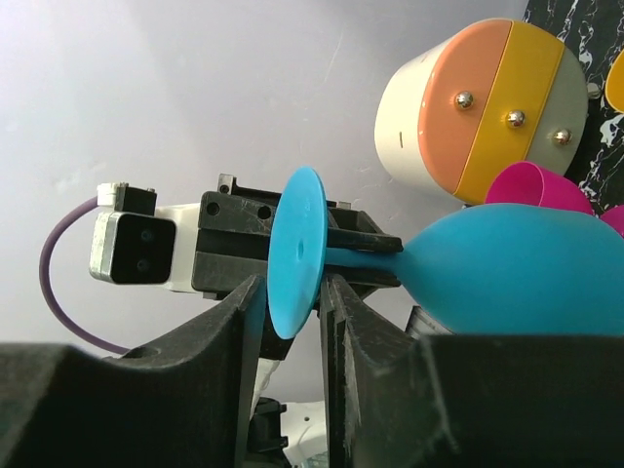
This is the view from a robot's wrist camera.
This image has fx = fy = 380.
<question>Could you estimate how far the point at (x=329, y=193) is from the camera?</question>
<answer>roughly 0.739 metres</answer>
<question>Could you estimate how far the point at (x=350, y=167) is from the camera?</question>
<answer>roughly 0.736 metres</answer>
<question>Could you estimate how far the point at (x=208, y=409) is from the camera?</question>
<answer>roughly 0.061 metres</answer>
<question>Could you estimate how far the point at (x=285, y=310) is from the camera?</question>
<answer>roughly 0.169 metres</answer>
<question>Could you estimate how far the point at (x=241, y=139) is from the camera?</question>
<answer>roughly 0.682 metres</answer>
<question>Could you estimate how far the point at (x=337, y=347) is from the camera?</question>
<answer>roughly 0.081 metres</answer>
